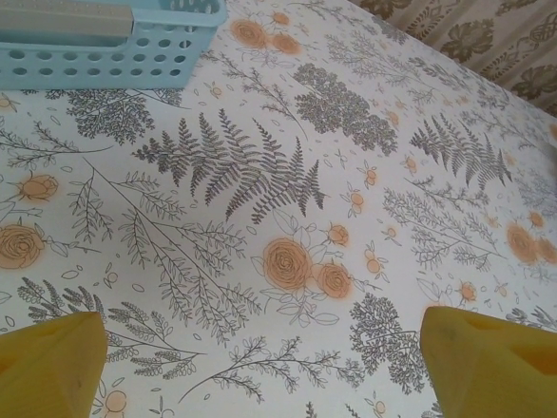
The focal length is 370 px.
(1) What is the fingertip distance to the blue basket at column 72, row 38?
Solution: 211 millimetres.
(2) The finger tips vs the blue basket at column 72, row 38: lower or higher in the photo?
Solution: Lower.
